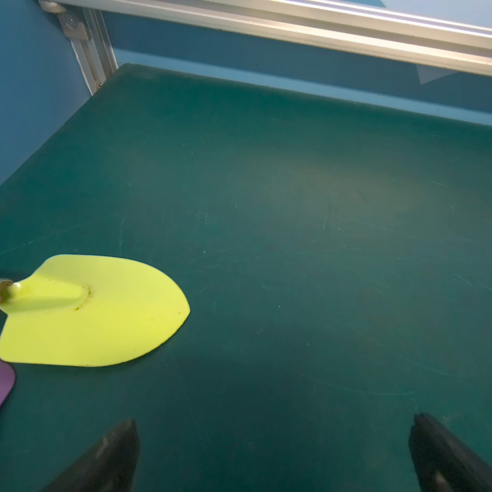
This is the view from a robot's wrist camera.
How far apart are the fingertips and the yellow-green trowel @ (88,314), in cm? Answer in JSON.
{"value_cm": 14.0}
